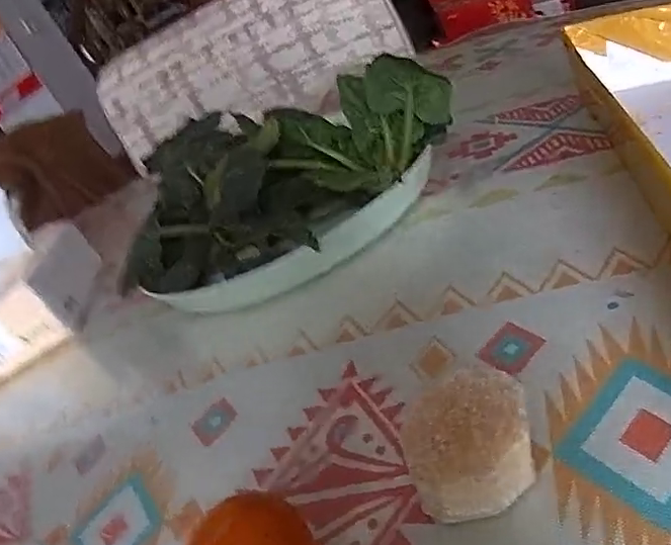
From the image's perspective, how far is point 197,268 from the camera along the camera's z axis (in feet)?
0.97

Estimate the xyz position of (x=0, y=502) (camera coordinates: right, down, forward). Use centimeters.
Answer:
(-17.0, 10.4, 26.3)

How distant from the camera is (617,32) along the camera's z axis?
0.965 ft

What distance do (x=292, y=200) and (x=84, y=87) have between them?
107.67 inches

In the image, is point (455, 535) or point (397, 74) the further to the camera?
point (397, 74)

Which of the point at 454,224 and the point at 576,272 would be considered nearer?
the point at 576,272

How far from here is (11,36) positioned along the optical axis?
225.0 centimetres

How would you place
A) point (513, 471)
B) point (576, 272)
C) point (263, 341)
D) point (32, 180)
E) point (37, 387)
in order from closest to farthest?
point (513, 471), point (576, 272), point (263, 341), point (37, 387), point (32, 180)

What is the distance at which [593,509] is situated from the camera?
0.13 meters

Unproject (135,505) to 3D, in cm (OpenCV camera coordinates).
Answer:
(-7.6, 8.4, 21.2)

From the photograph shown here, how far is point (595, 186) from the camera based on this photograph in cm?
24.8

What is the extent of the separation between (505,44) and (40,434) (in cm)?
42.6

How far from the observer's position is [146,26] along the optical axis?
3523 millimetres

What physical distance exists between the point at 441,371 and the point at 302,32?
67.8 cm

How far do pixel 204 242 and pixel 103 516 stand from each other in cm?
13.5

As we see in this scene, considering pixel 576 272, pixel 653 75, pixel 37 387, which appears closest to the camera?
pixel 576 272

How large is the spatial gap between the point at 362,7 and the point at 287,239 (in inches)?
23.77

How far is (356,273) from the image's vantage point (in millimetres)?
269

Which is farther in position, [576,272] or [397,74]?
[397,74]

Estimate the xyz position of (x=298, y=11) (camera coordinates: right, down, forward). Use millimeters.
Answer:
(-47, -347, 764)

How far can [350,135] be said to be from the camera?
27.3cm

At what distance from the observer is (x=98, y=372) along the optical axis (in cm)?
31.4

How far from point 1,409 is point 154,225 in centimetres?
16.4
